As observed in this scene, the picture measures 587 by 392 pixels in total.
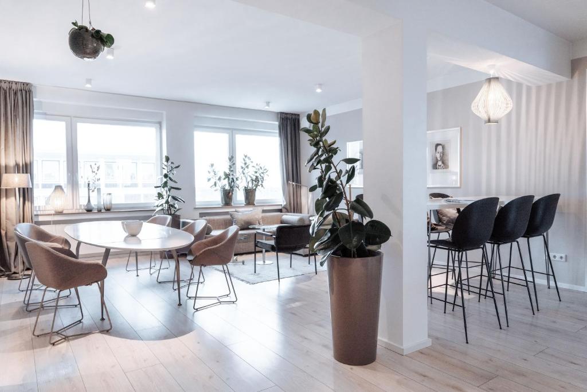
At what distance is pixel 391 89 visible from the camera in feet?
8.71

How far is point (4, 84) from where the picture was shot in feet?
17.8

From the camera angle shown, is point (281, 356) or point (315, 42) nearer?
point (281, 356)

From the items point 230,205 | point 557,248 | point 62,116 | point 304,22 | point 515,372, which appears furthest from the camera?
point 230,205

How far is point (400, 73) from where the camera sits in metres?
2.60

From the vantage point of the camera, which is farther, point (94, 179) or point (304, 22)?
point (94, 179)

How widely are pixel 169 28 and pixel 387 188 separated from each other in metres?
2.64

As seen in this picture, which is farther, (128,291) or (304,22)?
(128,291)

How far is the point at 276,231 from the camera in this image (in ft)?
15.7

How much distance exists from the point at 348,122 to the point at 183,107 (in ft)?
9.89

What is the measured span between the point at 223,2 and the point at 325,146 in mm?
1661

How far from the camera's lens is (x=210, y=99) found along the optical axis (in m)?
6.86

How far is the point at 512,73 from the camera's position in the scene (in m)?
4.08

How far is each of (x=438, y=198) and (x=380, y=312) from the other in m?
2.13

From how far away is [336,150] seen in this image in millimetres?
2543

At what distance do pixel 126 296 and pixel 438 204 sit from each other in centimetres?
328

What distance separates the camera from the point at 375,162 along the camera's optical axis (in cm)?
279

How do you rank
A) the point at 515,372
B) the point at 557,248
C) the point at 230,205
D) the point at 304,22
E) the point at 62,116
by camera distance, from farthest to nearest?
the point at 230,205 > the point at 62,116 > the point at 557,248 > the point at 304,22 > the point at 515,372

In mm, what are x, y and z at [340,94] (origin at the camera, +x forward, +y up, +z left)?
(6695, 1742, -807)

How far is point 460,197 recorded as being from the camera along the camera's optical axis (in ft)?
17.0

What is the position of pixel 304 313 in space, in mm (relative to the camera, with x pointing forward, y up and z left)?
(3557, -1073, -103)

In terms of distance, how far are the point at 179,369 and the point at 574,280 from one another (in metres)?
4.15

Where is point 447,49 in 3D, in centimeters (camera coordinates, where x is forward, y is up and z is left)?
(325, 123, -129)
